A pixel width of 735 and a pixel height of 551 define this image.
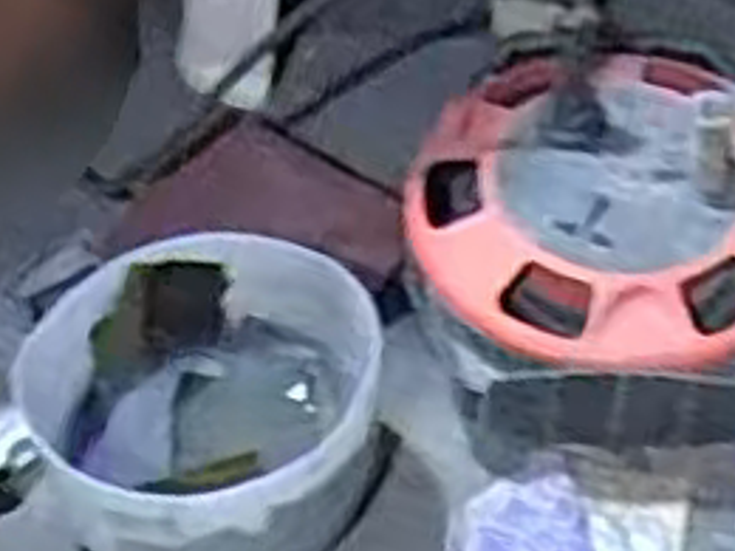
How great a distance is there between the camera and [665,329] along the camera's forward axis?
74.8 centimetres

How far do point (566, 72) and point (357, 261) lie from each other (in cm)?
14.2

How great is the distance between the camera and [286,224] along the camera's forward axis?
0.853m

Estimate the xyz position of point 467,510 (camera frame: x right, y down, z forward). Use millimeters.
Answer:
(48, 112, 782)

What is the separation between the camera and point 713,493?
2.553 feet

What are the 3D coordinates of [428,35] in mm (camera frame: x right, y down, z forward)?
(34, -135, 938)

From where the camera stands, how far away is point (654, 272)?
0.755m

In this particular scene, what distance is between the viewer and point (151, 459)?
2.473ft

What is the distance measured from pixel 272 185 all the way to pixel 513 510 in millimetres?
206

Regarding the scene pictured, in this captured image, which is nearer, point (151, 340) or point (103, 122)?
point (151, 340)

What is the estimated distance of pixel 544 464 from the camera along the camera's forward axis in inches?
31.08

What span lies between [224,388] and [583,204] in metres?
0.190

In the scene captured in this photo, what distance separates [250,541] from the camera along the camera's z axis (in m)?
0.698

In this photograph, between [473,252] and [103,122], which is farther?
[103,122]

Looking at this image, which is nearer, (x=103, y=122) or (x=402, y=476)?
(x=402, y=476)

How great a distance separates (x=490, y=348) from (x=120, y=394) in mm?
179

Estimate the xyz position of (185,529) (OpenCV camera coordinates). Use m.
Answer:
(-0.076, 0.106, 0.685)

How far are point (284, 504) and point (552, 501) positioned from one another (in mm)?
147

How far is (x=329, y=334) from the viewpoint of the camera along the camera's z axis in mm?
780

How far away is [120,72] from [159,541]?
0.345 metres

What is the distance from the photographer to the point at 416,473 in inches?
31.51
